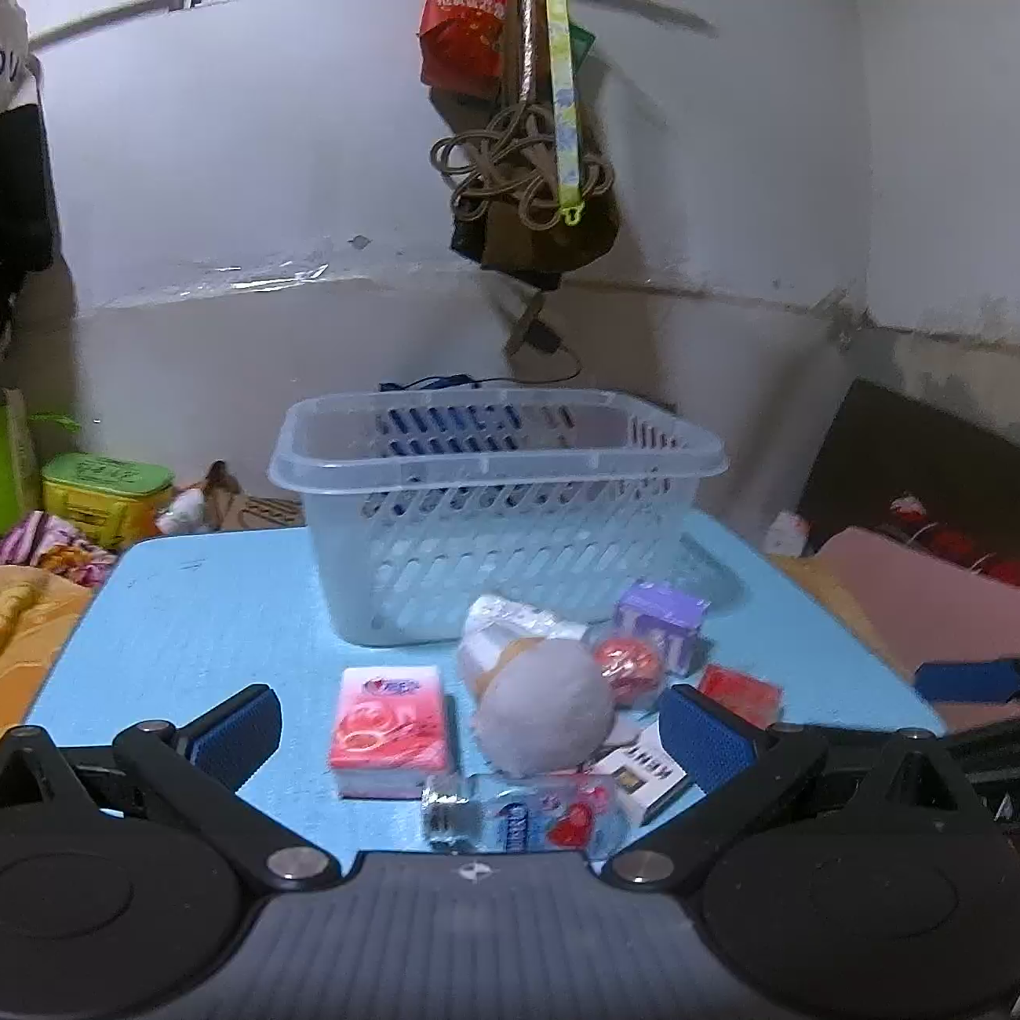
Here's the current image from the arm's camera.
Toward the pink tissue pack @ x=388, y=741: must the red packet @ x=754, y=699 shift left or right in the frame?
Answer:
left
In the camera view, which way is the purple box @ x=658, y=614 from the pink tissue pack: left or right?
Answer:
right
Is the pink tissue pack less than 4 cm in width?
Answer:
No
